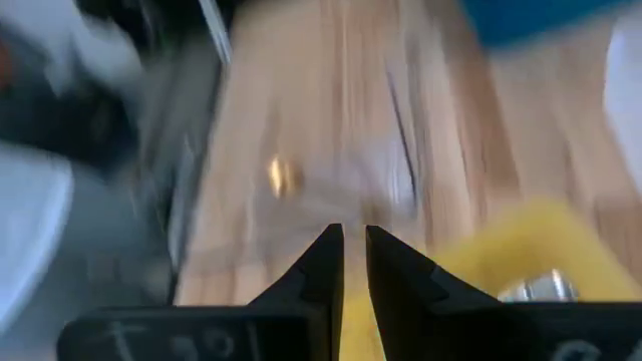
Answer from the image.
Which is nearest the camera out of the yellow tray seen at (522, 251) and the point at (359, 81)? the yellow tray seen at (522, 251)
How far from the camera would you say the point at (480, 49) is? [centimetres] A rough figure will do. 36 centimeters
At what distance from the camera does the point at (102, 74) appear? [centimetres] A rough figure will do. 140 centimeters
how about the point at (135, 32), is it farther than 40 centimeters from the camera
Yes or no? yes
